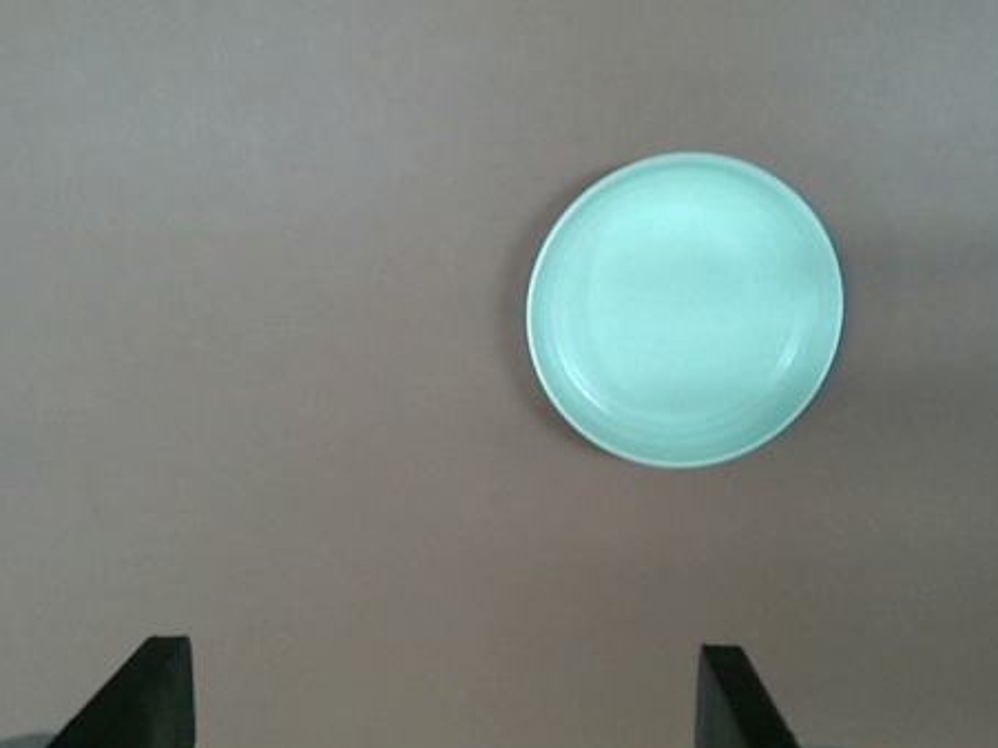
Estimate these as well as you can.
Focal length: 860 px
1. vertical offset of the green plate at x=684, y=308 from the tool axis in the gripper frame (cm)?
In the gripper frame, the vertical correction needed to align with the green plate at x=684, y=308 is 6.3 cm up.
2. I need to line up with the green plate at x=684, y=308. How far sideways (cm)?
The arm's lateral step to align the jaws with the green plate at x=684, y=308 is 13.0 cm right.
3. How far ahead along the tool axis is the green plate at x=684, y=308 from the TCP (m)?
In the pointing direction, the distance still to close between the jaws and the green plate at x=684, y=308 is 0.405 m.
